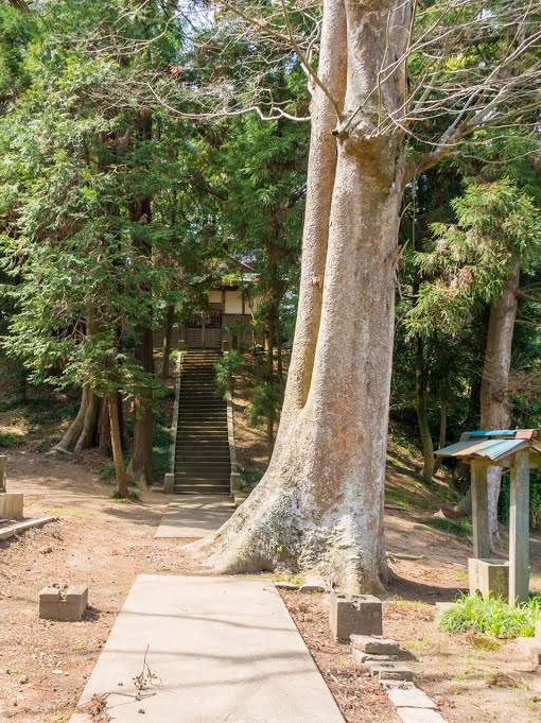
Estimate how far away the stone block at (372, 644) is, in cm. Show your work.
Edge pixels: (349, 643), (400, 646)
Real size ≈ 37.2 cm
Size in the image = √((400 - 349)² + (646 - 643)²) = 51 px
Focal length ≈ 700 px
Distance from the camera = focal length · real size / size in the image = 700 · 37.2 / 51 = 510.6 cm
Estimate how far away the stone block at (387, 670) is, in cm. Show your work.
Edge pixels: (367, 669), (413, 671)
Real size ≈ 31.1 cm
Size in the image = √((413 - 367)² + (671 - 669)²) = 46 px
Distance from the camera = focal length · real size / size in the image = 700 · 31.1 / 46 = 473.3 cm
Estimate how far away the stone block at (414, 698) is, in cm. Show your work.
Edge pixels: (388, 697), (430, 699)
Real size ≈ 26.1 cm
Size in the image = √((430 - 388)² + (699 - 697)²) = 42 px
Distance from the camera = focal length · real size / size in the image = 700 · 26.1 / 42 = 435.0 cm
